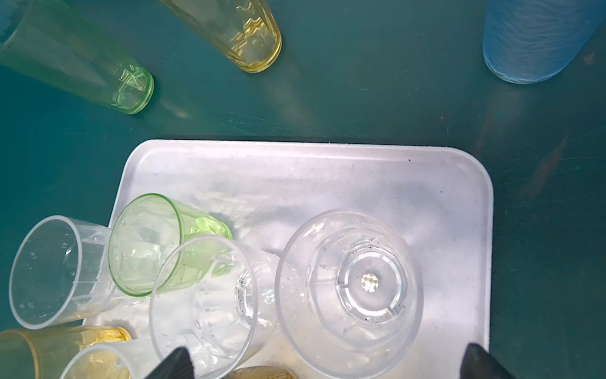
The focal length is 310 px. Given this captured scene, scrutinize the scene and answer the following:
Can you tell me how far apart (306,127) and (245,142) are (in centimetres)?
6.9

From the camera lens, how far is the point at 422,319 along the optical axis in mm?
228

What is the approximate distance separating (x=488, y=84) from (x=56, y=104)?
0.565 m

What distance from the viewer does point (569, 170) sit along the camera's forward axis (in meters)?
0.217

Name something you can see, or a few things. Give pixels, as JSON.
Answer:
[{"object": "clear glass", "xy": [350, 295]}]

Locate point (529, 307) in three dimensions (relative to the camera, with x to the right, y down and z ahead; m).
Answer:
(0.160, 0.077, 0.206)

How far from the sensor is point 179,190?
34.7 cm

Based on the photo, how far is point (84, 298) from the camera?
257mm

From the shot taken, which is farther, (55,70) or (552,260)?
(55,70)

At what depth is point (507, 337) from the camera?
0.207 metres

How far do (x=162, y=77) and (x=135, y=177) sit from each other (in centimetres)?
12.4

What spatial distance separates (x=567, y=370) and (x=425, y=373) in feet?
0.294

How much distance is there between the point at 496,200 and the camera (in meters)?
0.229

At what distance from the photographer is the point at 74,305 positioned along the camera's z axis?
0.829 feet

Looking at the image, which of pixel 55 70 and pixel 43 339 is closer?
pixel 43 339

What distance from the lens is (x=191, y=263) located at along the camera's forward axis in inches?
9.15

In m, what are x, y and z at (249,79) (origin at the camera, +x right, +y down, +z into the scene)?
(-0.057, -0.113, 0.348)
